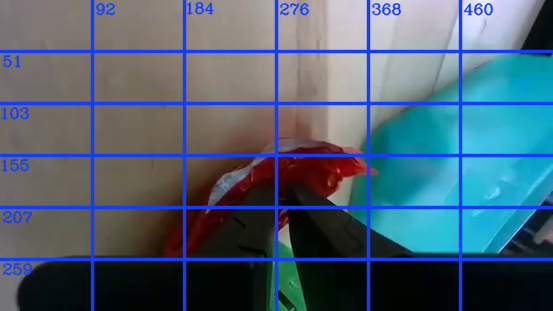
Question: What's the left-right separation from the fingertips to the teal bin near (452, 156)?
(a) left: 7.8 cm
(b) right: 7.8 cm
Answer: b

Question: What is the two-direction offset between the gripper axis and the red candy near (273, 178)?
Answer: left: 0.5 cm, then up: 0.8 cm

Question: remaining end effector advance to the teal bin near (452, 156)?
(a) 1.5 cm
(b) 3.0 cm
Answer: b

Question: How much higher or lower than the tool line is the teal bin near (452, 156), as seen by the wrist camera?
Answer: up: 0.3 cm

